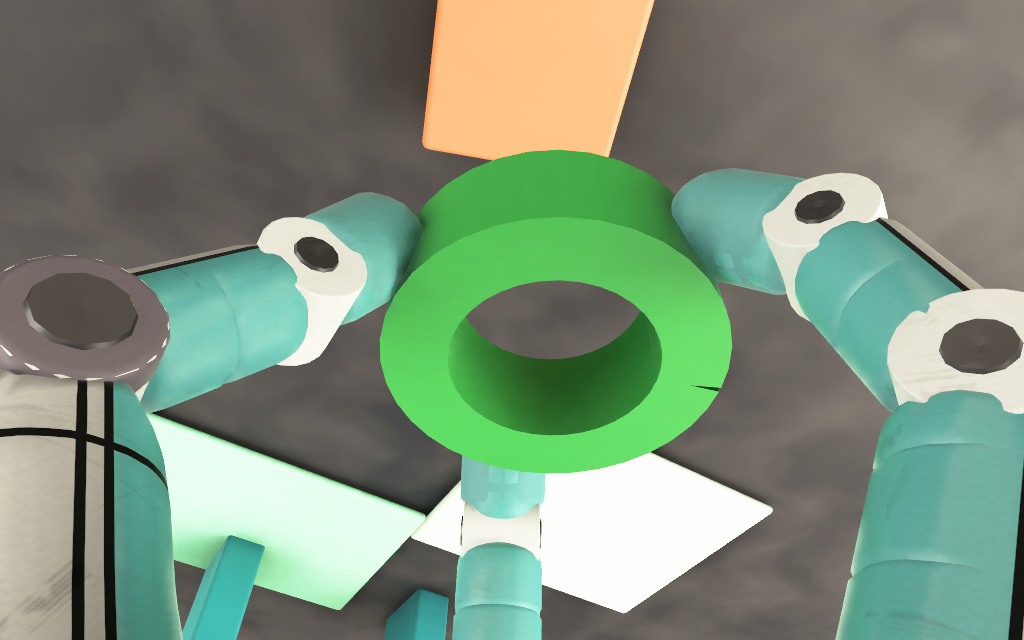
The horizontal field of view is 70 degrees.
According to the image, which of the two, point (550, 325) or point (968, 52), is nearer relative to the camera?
point (968, 52)

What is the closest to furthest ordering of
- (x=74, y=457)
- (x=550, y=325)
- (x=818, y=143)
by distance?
(x=74, y=457), (x=818, y=143), (x=550, y=325)

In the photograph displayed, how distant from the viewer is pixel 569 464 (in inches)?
4.88

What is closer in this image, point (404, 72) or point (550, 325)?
point (404, 72)

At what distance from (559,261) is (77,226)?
0.772 feet

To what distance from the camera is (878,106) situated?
0.751ft

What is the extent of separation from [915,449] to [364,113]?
8.12 inches

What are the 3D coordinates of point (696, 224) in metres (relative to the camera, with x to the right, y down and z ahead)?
(0.025, -0.013, 0.099)

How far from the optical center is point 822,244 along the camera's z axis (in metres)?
0.08

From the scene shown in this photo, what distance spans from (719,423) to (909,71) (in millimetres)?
162

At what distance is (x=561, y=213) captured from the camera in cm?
9.3

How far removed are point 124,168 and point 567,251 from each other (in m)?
0.21

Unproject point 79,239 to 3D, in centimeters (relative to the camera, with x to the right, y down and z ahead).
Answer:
(-15.9, -3.0, 26.7)

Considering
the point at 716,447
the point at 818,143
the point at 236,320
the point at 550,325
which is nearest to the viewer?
the point at 236,320

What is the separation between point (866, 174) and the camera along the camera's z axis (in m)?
0.24

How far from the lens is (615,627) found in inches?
17.49

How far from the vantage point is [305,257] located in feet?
0.28

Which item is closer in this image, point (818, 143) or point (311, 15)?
point (311, 15)

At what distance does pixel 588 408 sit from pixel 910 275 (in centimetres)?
5.9

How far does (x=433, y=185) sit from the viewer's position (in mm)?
250

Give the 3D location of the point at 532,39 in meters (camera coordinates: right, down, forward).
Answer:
(0.005, -0.074, 0.193)

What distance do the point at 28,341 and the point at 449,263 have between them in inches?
1.94

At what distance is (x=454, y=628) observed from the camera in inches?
4.80
